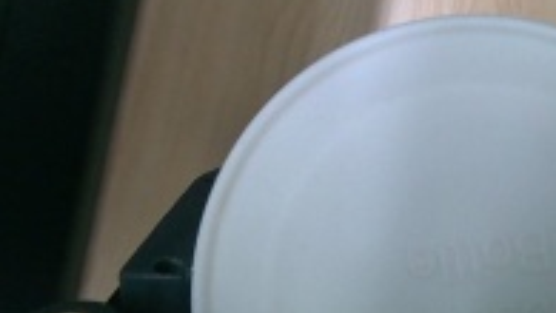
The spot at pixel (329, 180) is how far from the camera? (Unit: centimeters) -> 7.7 centimeters
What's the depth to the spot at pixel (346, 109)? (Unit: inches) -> 3.1 inches
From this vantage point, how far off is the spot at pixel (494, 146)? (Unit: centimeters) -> 7.4 centimeters
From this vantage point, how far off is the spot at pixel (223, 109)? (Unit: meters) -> 0.424 meters
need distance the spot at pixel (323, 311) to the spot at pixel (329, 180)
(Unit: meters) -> 0.016 meters
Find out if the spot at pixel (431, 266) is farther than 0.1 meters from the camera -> no
